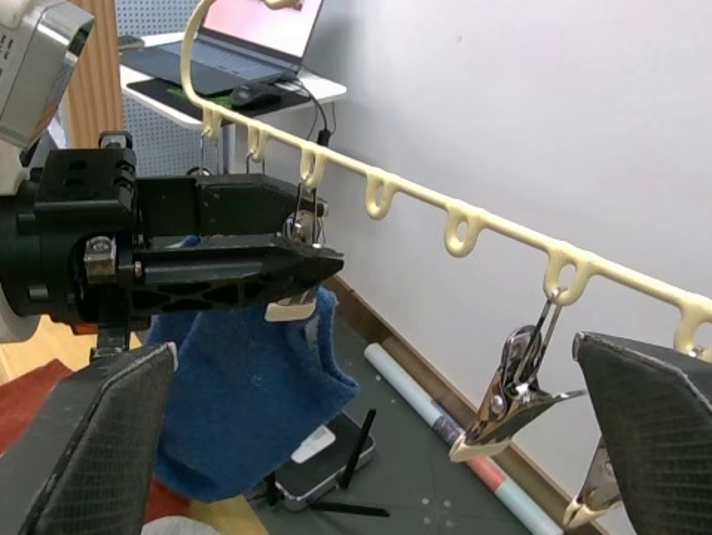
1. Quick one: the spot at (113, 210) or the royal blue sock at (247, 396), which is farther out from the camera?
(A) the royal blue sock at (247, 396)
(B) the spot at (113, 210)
(A) the royal blue sock at (247, 396)
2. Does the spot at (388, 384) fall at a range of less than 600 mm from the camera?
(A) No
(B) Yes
(A) No
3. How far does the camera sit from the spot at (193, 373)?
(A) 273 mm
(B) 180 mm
(A) 273 mm
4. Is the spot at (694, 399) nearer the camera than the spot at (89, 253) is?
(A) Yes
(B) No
(A) Yes
